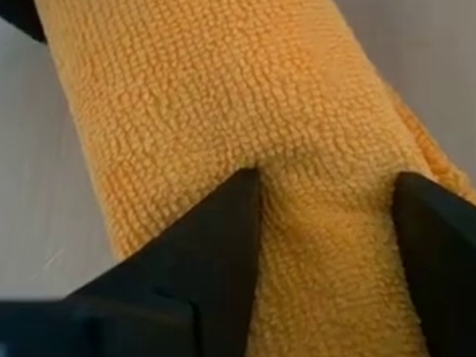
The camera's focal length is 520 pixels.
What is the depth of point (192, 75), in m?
0.110
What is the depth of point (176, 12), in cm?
11.6
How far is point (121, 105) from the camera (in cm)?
11.0
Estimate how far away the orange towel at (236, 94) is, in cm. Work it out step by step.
Real size ~ 6.5 cm
Edge pixels: (95, 187), (344, 25)
Apparent size = sqrt((344 - 95)**2 + (187 - 25)**2) = 297 px
Depth = focal length * real size / apparent size = 520 * 6.5 / 297 = 11.4 cm
